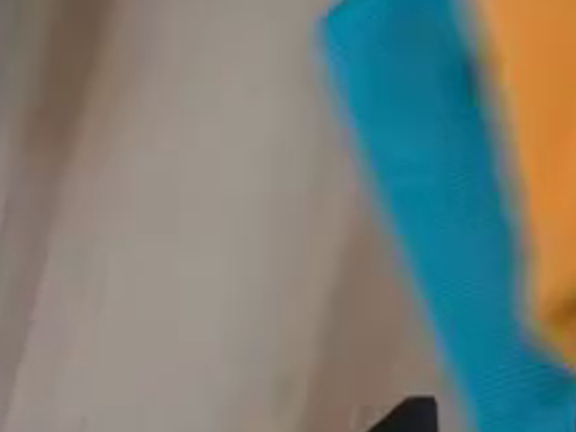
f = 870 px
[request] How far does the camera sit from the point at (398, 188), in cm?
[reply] 21.2
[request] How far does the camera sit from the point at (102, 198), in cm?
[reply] 28.7
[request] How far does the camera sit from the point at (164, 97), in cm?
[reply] 28.6
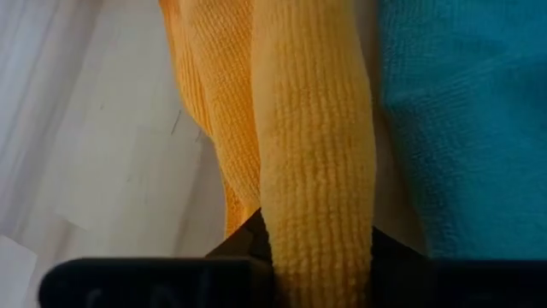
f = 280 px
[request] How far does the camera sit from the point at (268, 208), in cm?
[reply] 7.2
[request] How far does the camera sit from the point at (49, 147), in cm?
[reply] 18.0
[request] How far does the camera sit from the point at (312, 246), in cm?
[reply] 6.5
